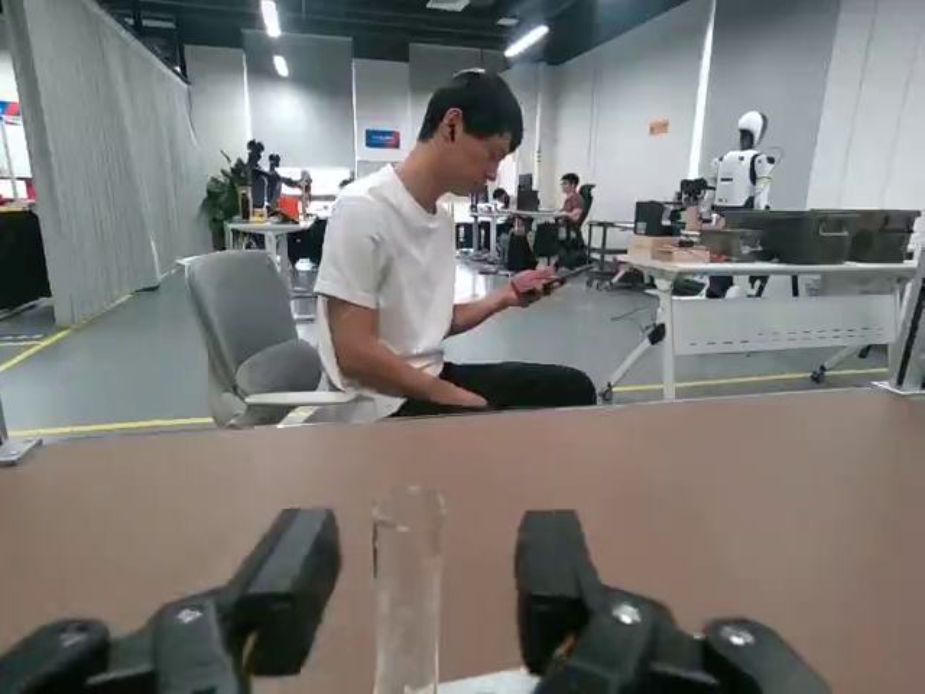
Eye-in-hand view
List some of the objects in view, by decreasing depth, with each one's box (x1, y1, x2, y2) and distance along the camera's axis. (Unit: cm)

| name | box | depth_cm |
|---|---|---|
| green potted plant | [202, 152, 249, 250] | 627.2 |
| gray curtain | [243, 30, 356, 169] | 595.8 |
| gray curtain | [4, 0, 210, 325] | 473.6 |
| white humanoid robot | [705, 111, 778, 211] | 352.7 |
| white table | [601, 254, 916, 400] | 259.1 |
| cardboard box | [627, 234, 679, 259] | 253.0 |
| black storage bin | [848, 210, 921, 263] | 250.9 |
| black storage bin | [723, 210, 859, 265] | 242.7 |
| black storage bin | [700, 227, 767, 262] | 238.5 |
| cardboard box | [655, 247, 711, 263] | 233.6 |

